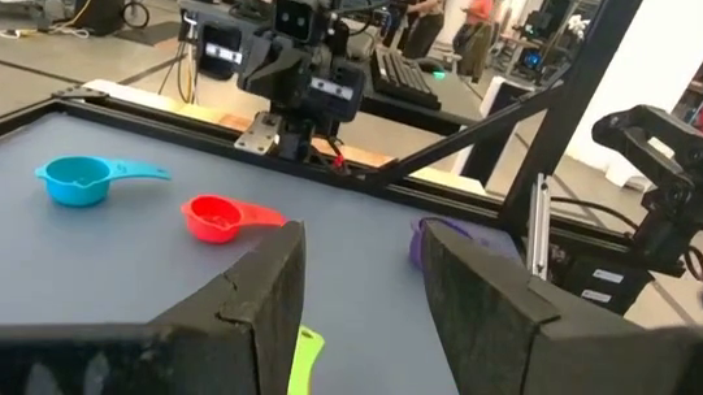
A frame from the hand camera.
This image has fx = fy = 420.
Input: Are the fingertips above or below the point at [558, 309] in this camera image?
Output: above
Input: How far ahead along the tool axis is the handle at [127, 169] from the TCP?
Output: 35.3 cm
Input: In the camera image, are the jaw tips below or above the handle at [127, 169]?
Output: below
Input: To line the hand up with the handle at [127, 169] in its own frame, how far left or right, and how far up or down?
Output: 23.9 cm left; 11.4 cm down
